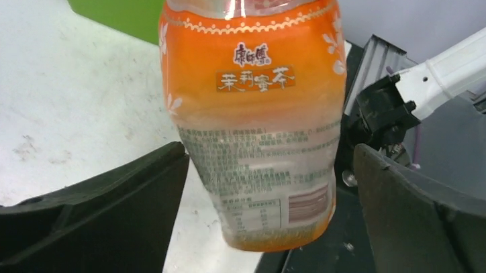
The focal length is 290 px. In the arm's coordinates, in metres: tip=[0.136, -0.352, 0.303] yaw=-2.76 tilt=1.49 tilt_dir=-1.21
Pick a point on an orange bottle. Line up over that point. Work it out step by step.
Orange bottle: pixel (253, 51)
Where the gripper would land: (268, 148)
Gap right in the picture ≈ -0.019 m
Gap up in the picture ≈ -0.001 m
Picture right, in the arm's axes = (cos(yaw), sin(yaw)) = (cos(-2.76), sin(-2.76)) = (-0.928, -0.372)
Picture up, in the arm's axes = (-sin(yaw), cos(yaw)) = (0.372, -0.928)
Move = gap right * picture right + gap up * picture up = -0.019 * (-0.928, -0.372) + (-0.001) * (0.372, -0.928) = (0.017, 0.008) m
Goal = tip + move = (0.136, -0.352) + (0.017, 0.008) = (0.153, -0.344) m
Length of the move = sqrt(0.017^2 + 0.008^2) = 0.019 m
Lined up before moving (within 0.02 m)? 0.019 < 0.02, so yes
